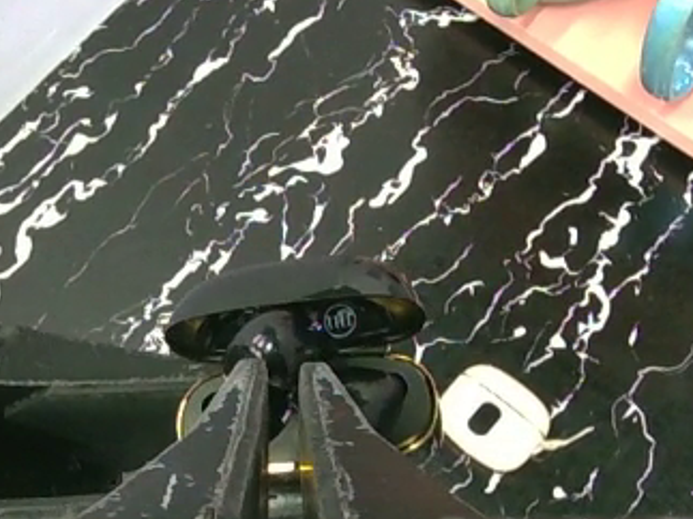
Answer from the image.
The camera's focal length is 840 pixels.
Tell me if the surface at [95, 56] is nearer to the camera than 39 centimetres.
No.
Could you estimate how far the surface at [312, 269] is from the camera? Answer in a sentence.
Seen from the camera, the surface at [312, 269] lies at a depth of 16.8 centimetres.
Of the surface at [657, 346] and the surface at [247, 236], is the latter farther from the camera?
Yes.
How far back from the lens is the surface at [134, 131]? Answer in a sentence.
The estimated depth of the surface at [134, 131] from the camera is 59.4 centimetres.
